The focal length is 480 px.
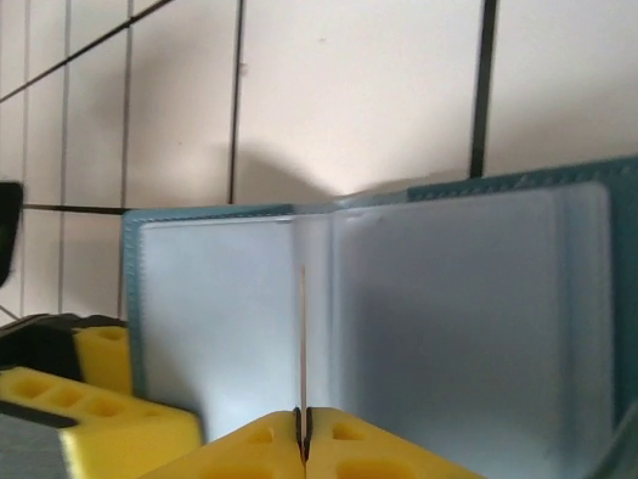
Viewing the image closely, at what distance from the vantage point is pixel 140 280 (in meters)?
0.155

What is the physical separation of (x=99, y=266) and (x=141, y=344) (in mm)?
144

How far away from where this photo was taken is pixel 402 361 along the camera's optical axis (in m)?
0.124

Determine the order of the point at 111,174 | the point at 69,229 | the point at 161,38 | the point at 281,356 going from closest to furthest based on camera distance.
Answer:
the point at 281,356 → the point at 161,38 → the point at 111,174 → the point at 69,229

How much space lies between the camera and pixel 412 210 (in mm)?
124

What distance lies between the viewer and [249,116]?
0.591 ft

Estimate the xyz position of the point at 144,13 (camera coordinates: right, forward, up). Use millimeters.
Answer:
(-89, 242, 114)

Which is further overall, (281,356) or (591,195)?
(281,356)

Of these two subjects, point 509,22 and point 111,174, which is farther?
point 111,174

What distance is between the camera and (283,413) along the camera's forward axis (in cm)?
8.5

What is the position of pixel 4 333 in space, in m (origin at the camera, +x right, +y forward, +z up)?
(-0.116, 0.169, -0.035)

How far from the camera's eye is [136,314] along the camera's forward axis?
0.511 feet

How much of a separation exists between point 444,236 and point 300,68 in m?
0.080

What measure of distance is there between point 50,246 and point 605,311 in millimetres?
357

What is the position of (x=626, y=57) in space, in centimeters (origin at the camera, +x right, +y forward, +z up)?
(6.0, 9.8, 3.5)

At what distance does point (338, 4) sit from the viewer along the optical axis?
0.150 meters

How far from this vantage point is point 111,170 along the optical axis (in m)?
0.268

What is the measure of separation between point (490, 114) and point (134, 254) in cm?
11.4

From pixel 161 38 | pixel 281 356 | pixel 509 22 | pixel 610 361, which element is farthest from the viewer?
pixel 161 38

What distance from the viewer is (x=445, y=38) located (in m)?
0.125

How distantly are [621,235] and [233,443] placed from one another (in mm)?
78

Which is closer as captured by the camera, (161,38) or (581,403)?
(581,403)

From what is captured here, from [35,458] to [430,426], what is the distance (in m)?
0.104
